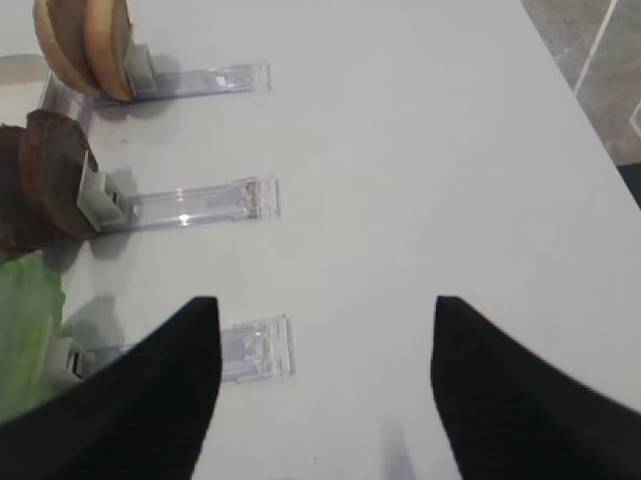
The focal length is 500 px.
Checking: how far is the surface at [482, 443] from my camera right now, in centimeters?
9.2 centimeters

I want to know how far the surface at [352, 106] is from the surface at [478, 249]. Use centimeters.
17.9 centimeters

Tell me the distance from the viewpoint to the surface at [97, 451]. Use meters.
0.062 meters

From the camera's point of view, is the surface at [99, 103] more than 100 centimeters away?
No

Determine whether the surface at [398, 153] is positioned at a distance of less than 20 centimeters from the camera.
No

